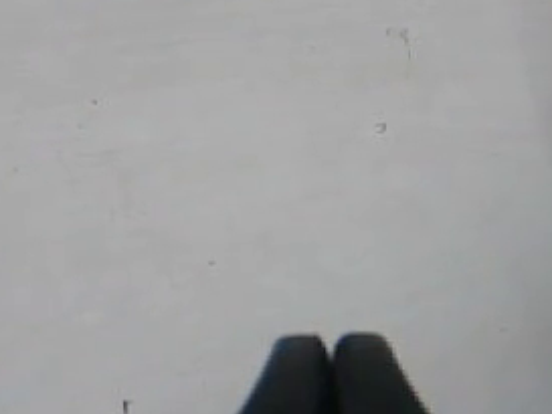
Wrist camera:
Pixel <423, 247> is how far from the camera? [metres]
0.299 metres
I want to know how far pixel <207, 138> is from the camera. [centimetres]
29.4 centimetres
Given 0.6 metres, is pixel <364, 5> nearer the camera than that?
Yes
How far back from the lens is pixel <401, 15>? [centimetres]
32.1 centimetres
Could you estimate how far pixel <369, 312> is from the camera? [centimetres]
28.9 centimetres
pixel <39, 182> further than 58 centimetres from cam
No
